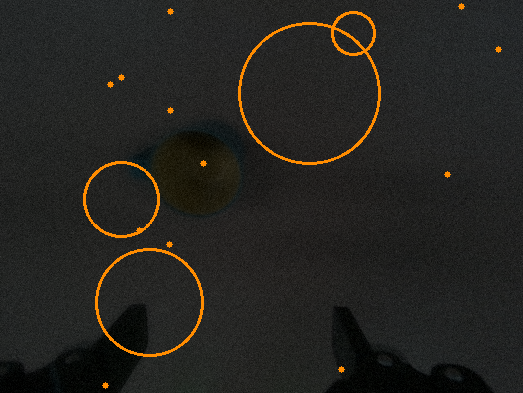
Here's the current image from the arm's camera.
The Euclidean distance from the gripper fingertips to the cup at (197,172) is 22.9 cm.
